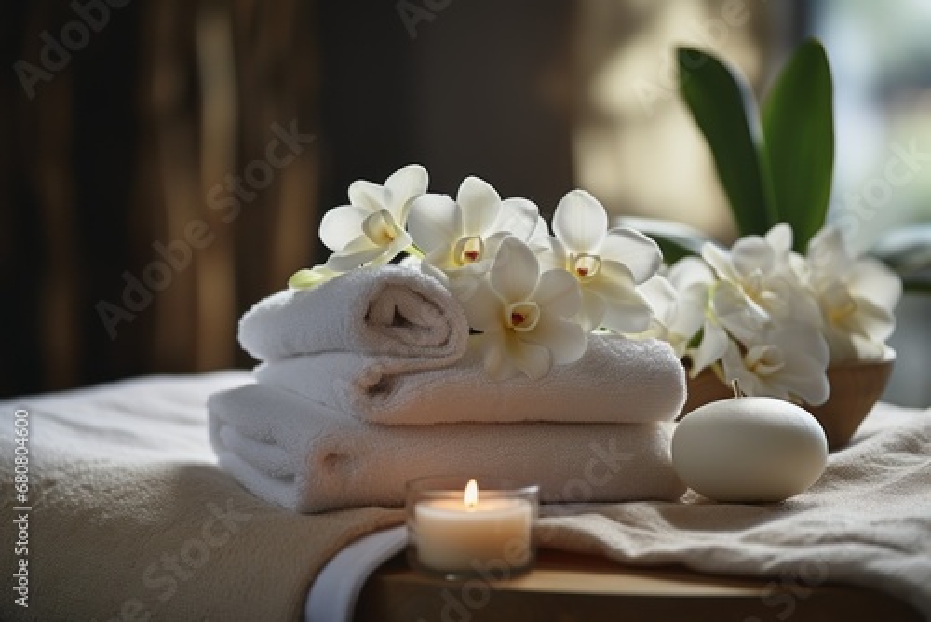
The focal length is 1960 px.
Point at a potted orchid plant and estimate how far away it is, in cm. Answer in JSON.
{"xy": [775, 254], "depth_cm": 114.0}
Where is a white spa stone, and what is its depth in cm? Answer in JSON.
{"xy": [749, 449], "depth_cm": 98.9}
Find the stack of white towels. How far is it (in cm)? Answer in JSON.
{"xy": [432, 405], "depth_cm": 98.3}
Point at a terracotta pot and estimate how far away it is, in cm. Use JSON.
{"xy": [827, 414], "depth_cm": 116.5}
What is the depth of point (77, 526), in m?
1.003
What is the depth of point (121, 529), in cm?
98.8
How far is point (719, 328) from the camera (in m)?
1.107
